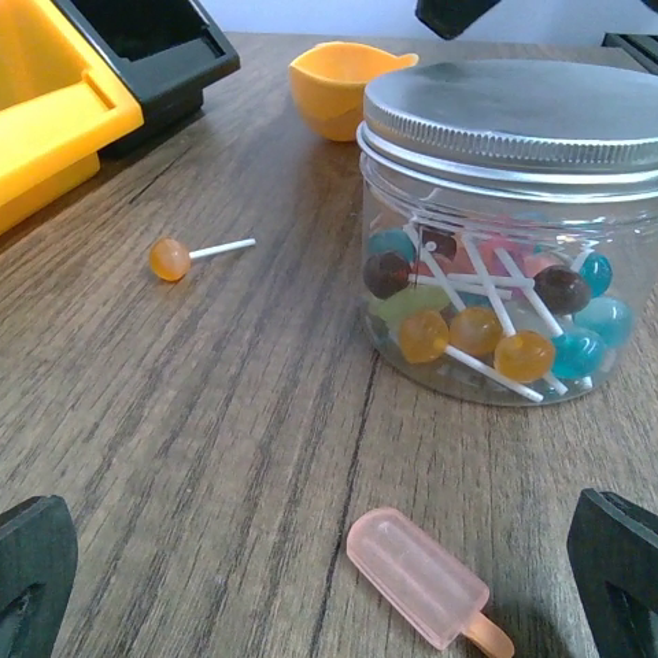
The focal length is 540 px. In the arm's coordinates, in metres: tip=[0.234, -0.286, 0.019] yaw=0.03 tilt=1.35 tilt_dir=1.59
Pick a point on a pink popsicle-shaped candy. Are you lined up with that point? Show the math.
Pink popsicle-shaped candy: pixel (416, 575)
Spot straight below the gripper: (321, 571)
Error right in the picture ≈ 0.018 m
Error up in the picture ≈ -0.003 m
Picture right, in the arm's axes = (cos(yaw), sin(yaw)) = (cos(0.03), sin(0.03)) = (1.000, 0.030)
Picture up, in the arm's axes = (-sin(yaw), cos(yaw)) = (-0.030, 1.000)
Move = error right × picture right + error up × picture up = 0.018 × (1.000, 0.030) + (-0.003) × (-0.030, 1.000) = (0.018, -0.002) m
New position = tip + move = (0.234, -0.286) + (0.018, -0.002) = (0.252, -0.288) m
Length of the move = √(0.018² + (-0.002)²) = 0.018 m
Lined up (within 0.02 m)? 0.018 < 0.02, so yes
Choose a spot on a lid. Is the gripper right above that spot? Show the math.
Lid: pixel (510, 124)
Spot straight below the gripper: (321, 571)
Error right in the picture ≈ 0.037 m
Error up in the picture ≈ 0.057 m
Picture right, in the arm's axes = (cos(yaw), sin(yaw)) = (cos(0.03), sin(0.03)) = (1.000, 0.030)
Picture up, in the arm's axes = (-sin(yaw), cos(yaw)) = (-0.030, 1.000)
Move = error right × picture right + error up × picture up = 0.037 × (1.000, 0.030) + 0.057 × (-0.030, 1.000) = (0.035, 0.058) m
New position = tip + move = (0.234, -0.286) + (0.035, 0.058) = (0.269, -0.228) m
Length of the move = √(0.035² + 0.058²) = 0.068 m
Lined up (within 0.02 m)? 0.068 ≥ 0.02, so no
